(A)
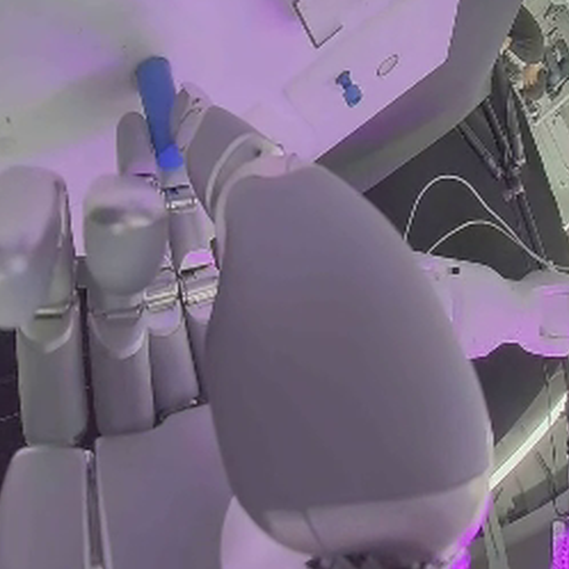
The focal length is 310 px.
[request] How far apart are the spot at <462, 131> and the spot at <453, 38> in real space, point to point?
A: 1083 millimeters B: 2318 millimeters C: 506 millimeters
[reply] C
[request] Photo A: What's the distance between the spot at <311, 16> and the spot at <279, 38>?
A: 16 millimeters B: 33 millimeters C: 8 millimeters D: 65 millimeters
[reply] B
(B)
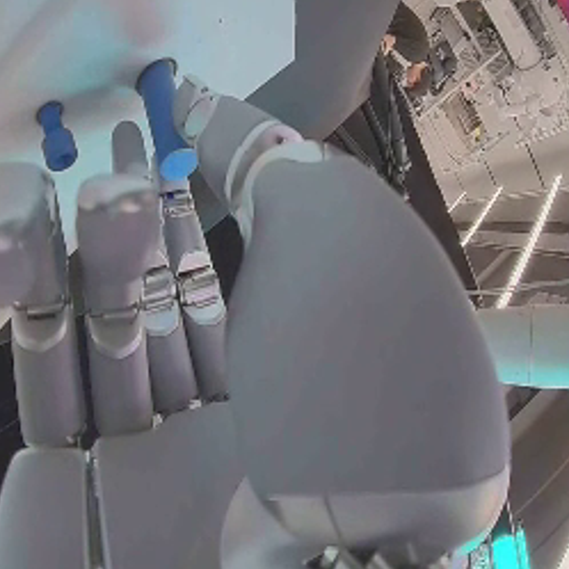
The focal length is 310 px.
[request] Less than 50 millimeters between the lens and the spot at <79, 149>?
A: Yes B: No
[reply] B
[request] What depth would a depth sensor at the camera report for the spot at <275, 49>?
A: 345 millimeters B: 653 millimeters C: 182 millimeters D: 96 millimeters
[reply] C
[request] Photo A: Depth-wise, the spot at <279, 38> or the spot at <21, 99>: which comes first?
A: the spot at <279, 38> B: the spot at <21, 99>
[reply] B
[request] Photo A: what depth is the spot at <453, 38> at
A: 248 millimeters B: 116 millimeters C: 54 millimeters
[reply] A
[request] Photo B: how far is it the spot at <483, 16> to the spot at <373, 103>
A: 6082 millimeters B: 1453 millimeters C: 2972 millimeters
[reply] C
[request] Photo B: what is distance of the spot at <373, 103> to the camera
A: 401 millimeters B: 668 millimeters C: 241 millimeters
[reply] B
